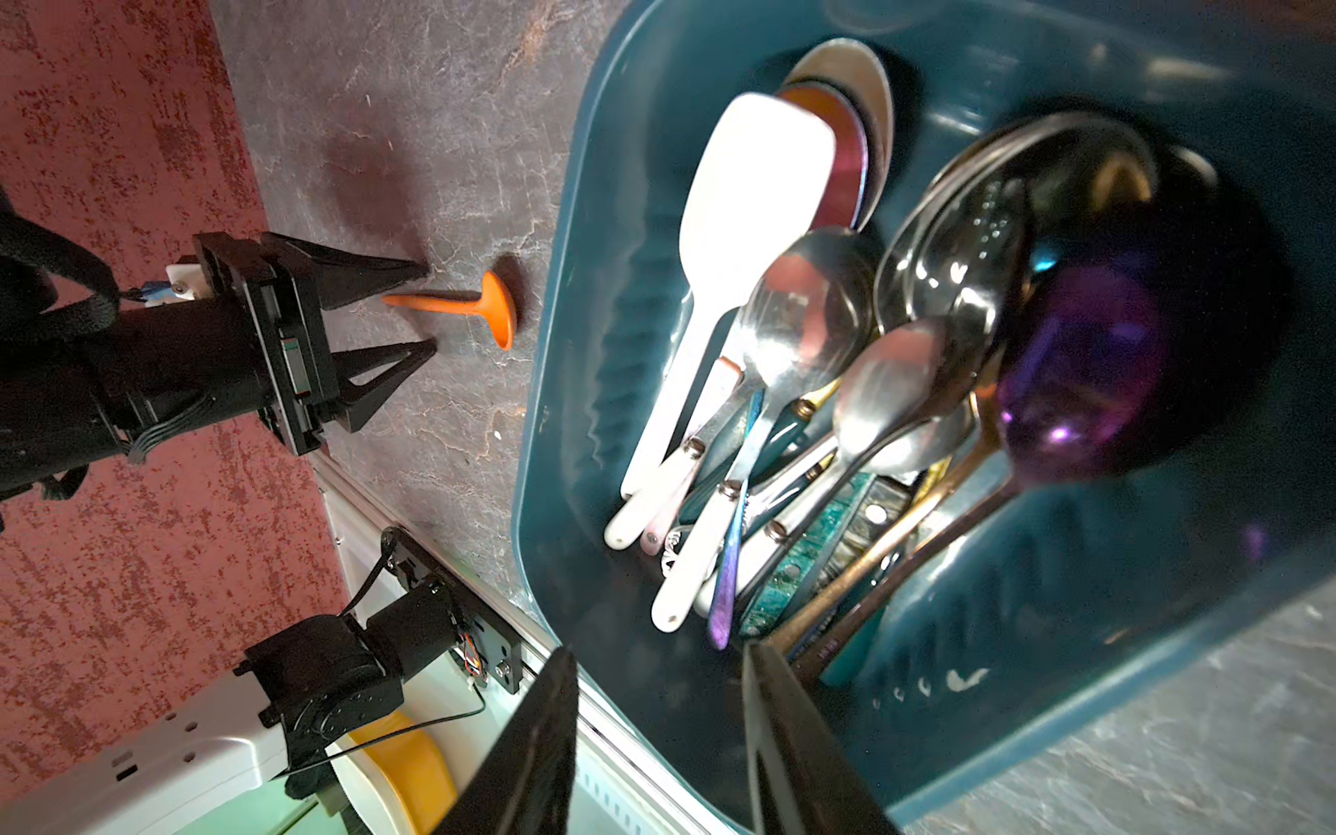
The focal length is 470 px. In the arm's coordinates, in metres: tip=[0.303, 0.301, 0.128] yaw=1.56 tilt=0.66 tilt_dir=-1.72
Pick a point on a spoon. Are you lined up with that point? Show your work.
Spoon: pixel (470, 304)
Going straight down, the gripper lands at: (824, 481)
Error right in the picture ≈ -0.222 m
Error up in the picture ≈ 0.031 m
Picture right, in the arm's axes = (cos(yaw), sin(yaw)) = (cos(1.56), sin(1.56)) = (0.011, 1.000)
Picture up, in the arm's axes = (-sin(yaw), cos(yaw)) = (-1.000, 0.011)
Move = error right × picture right + error up × picture up = -0.222 × (0.011, 1.000) + 0.031 × (-1.000, 0.011) = (-0.033, -0.222) m
Target = tip + move = (0.303, 0.301) + (-0.033, -0.222) = (0.270, 0.079) m
Distance to move = √((-0.033)² + (-0.222)²) = 0.224 m
Lined up (within 0.02 m)? 0.224 ≥ 0.02, so no
